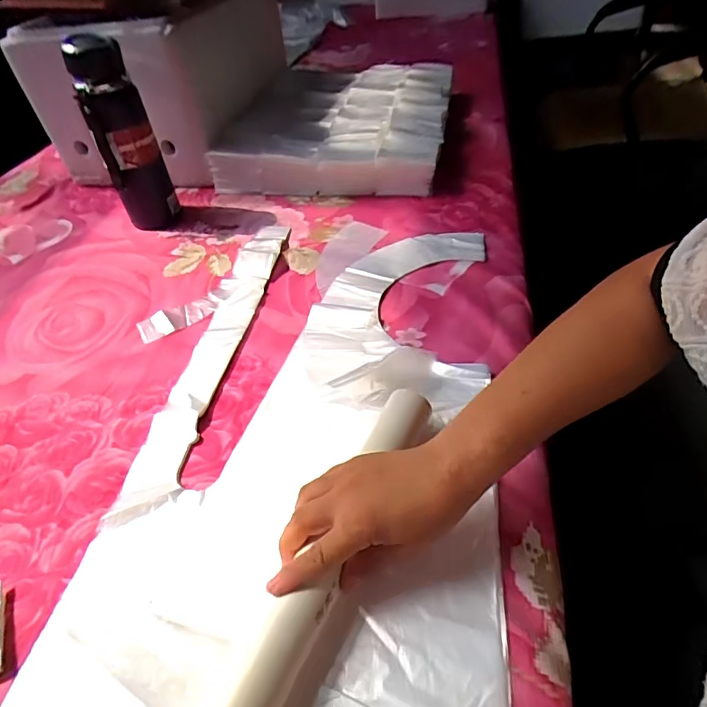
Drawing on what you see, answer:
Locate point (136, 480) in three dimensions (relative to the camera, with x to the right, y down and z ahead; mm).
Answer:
(-184, 108, 410)

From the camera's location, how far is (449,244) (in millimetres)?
622

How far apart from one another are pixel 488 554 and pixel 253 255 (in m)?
0.427

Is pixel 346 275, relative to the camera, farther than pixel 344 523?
Yes

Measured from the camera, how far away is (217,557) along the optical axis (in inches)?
14.11

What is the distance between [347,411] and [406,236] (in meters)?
0.293

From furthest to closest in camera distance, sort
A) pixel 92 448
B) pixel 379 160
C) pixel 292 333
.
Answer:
pixel 379 160
pixel 292 333
pixel 92 448

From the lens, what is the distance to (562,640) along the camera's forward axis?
316mm

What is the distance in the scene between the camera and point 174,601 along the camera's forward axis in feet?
1.081

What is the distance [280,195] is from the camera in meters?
0.742

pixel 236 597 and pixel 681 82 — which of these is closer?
pixel 236 597

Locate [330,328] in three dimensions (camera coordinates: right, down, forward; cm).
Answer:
(-2.5, -2.7, 52.6)

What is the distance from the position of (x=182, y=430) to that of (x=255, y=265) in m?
0.240

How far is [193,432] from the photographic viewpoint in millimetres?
440

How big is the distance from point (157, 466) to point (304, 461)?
12.7cm

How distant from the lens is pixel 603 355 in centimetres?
33.4

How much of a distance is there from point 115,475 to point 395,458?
0.829 feet

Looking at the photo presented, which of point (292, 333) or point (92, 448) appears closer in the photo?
point (92, 448)

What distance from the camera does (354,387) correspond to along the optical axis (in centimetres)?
44.3

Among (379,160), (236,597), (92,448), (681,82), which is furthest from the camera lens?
(681,82)

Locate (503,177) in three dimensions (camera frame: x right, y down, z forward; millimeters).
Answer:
(230, -269, 748)

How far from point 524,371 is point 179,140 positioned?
24.79 inches

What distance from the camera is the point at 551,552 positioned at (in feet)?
1.173
